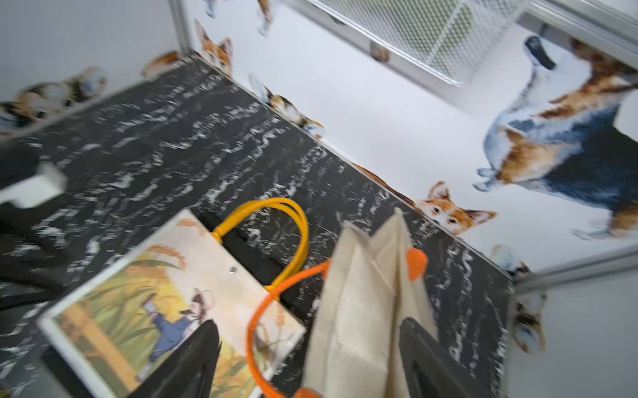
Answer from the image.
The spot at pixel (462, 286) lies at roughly 54.6 cm from the camera.
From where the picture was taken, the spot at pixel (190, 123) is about 59.4 cm away.
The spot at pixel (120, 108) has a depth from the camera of 56.7 cm.
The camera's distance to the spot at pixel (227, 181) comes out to 53.5 cm.
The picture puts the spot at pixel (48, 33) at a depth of 48.4 cm.
